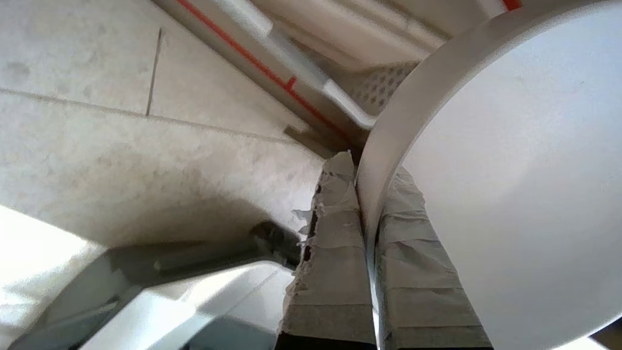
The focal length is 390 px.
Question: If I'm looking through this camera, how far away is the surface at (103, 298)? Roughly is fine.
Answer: In camera coordinates, the surface at (103, 298) has a depth of 0.47 m.

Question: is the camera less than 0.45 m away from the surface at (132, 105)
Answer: No.

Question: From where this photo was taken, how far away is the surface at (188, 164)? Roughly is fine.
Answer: From where the picture was taken, the surface at (188, 164) is about 0.66 m away.

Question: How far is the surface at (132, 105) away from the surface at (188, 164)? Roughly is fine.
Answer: The estimated distance from the surface at (188, 164) to the surface at (132, 105) is 0.12 m.

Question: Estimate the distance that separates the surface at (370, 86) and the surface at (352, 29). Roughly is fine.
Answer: The distance from the surface at (370, 86) to the surface at (352, 29) is 0.10 m.

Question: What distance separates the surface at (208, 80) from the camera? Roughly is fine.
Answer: Measured from the camera, the surface at (208, 80) is 0.64 m away.

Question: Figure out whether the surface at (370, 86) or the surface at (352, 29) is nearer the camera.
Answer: Of the surface at (352, 29) and the surface at (370, 86), the shallower in depth is the surface at (352, 29).

